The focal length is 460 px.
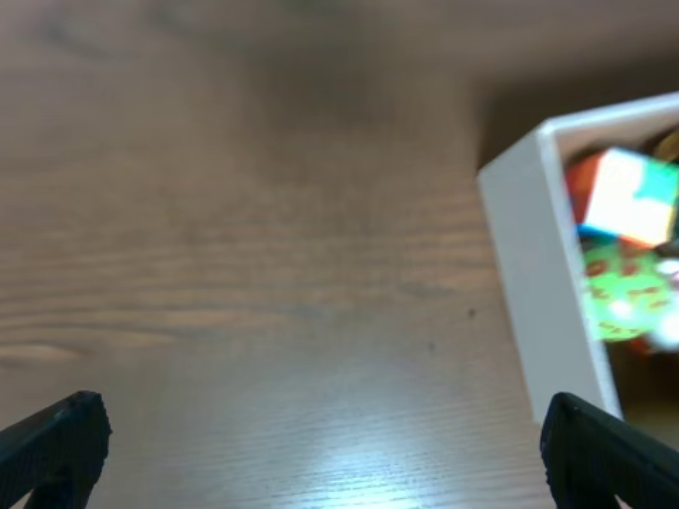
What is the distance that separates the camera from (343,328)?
13.24 inches

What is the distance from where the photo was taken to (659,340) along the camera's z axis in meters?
0.310

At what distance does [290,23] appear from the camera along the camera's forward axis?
13.96 inches

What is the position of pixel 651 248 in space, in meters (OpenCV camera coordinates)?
(0.198, -0.004, 0.300)

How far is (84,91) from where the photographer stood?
0.344m

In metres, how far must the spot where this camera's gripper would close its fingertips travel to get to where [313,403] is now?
0.248

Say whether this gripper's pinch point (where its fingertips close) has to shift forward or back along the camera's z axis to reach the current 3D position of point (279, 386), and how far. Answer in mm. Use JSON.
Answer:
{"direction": "forward", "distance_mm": 236}

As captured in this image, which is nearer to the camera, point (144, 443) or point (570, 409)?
point (570, 409)

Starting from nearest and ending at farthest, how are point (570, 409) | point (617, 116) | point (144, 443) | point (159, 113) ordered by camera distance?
point (570, 409) < point (617, 116) < point (144, 443) < point (159, 113)

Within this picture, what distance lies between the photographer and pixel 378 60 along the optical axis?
0.355 metres

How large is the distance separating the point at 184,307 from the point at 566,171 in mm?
296

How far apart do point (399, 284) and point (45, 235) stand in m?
0.268

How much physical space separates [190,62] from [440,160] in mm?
206

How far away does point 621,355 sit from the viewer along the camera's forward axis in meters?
0.339

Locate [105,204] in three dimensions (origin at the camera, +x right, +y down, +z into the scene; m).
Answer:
(-0.177, -0.038, 0.338)

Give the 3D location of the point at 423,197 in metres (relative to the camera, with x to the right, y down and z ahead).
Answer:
(0.062, -0.043, 0.347)

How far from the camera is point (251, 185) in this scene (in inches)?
13.50

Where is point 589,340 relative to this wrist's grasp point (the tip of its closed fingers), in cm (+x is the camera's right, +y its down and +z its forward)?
(13.3, 1.0, 14.4)

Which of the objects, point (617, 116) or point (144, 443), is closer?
point (617, 116)

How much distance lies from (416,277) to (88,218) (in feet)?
0.819

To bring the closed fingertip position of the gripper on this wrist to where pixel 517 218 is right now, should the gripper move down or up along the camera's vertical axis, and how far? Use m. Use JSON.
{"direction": "up", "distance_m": 0.057}

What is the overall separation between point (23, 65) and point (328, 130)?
0.803 ft

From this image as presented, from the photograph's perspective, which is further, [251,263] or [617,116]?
[251,263]

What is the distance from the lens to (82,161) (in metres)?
0.340

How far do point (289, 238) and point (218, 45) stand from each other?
0.160m

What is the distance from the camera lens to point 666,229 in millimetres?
305

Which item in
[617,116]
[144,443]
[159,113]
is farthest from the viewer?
[159,113]
